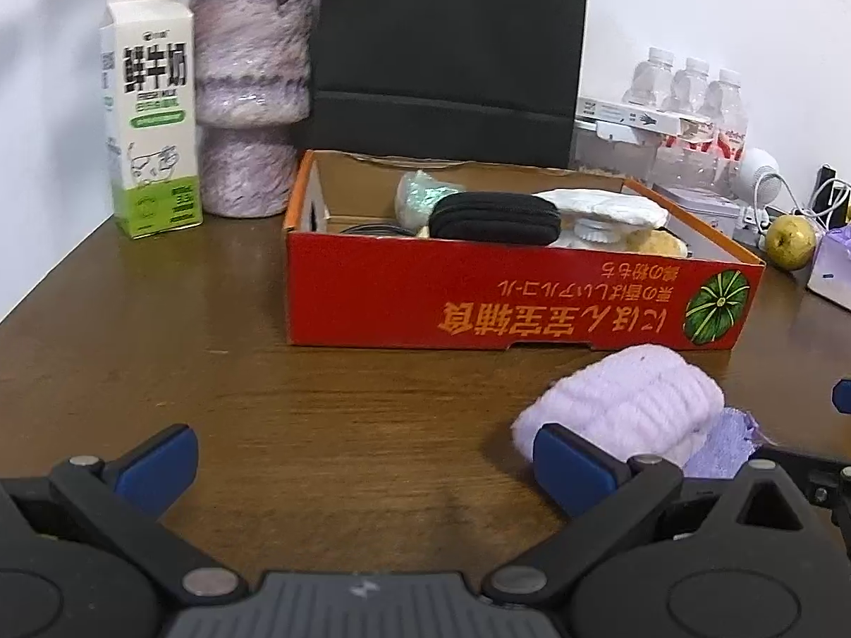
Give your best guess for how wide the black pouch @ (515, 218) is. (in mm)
26 millimeters
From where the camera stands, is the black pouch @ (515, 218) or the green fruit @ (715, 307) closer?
The black pouch
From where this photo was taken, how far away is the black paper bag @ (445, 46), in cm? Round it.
44 centimeters
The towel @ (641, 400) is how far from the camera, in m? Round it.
0.19 meters
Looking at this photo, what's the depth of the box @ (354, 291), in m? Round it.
0.29 meters
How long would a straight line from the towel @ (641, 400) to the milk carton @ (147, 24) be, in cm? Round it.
44 centimeters
